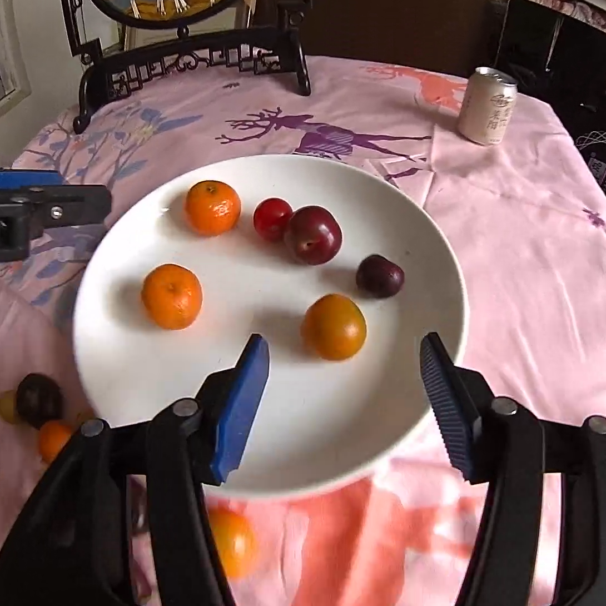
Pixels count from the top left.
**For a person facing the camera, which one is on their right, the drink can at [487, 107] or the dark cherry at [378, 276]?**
The dark cherry.

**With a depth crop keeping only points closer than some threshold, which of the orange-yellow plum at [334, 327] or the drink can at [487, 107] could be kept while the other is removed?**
The orange-yellow plum.

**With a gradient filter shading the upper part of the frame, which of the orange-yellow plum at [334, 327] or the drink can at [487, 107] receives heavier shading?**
The drink can.

